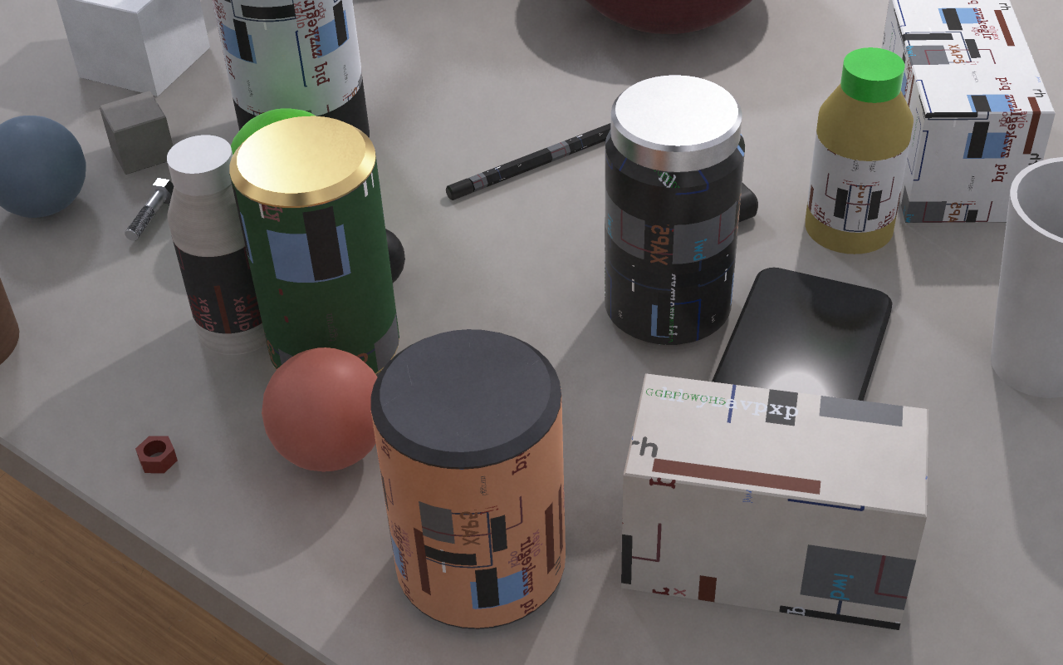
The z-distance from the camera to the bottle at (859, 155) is 73.1 cm.
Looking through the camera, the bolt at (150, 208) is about 80.8 cm away.
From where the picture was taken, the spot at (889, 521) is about 55.5 cm away.
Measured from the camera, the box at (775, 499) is 56.1 cm away.
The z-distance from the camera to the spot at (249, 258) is 67.3 cm.
